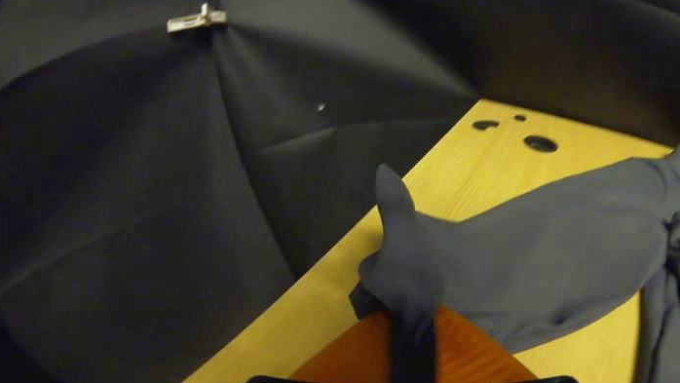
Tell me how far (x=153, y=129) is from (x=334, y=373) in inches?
19.48

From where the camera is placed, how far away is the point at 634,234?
197 mm

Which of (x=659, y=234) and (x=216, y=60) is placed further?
(x=216, y=60)

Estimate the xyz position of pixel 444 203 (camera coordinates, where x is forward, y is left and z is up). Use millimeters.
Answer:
(329, -114, -16)

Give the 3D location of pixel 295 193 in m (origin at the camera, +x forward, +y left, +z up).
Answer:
(0.616, 0.089, -0.005)

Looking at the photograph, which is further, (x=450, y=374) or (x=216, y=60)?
(x=216, y=60)

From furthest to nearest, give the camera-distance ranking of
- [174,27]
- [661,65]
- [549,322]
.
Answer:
[174,27] > [661,65] > [549,322]

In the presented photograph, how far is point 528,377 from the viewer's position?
0.230ft

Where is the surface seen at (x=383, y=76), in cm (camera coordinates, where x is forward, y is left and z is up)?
(51.8, -7.0, 23.2)

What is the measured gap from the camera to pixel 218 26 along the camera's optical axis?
1.420 ft

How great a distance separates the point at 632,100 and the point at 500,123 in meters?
0.240

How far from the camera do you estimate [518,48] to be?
0.380 m

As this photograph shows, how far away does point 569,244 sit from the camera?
0.219 meters

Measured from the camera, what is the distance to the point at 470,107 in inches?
20.95

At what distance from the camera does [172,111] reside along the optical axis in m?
0.449

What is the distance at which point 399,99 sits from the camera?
54.3 centimetres

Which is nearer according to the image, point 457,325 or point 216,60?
point 457,325

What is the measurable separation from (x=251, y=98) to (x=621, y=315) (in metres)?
0.602

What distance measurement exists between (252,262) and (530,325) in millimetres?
550

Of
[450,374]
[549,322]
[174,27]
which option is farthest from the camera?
[174,27]

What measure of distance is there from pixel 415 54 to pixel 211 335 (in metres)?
0.783

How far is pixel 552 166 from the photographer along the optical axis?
33.7cm

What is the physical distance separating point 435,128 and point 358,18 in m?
0.278
